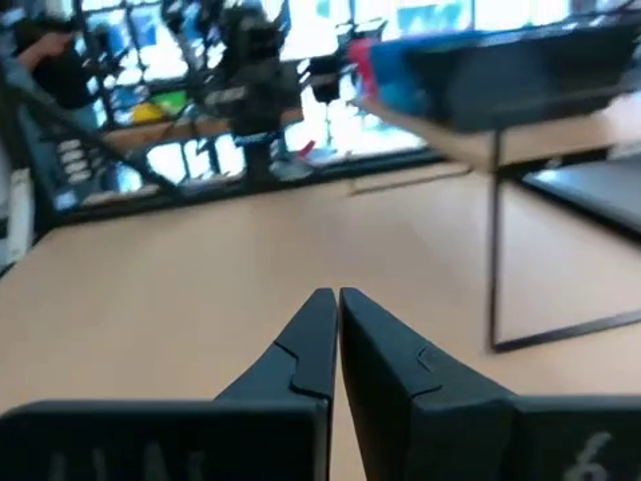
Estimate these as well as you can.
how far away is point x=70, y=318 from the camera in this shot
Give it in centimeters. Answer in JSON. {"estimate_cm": 43.8}
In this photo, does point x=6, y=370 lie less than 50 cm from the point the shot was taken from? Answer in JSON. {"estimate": true}
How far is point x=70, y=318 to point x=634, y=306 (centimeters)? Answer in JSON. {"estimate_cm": 51.6}
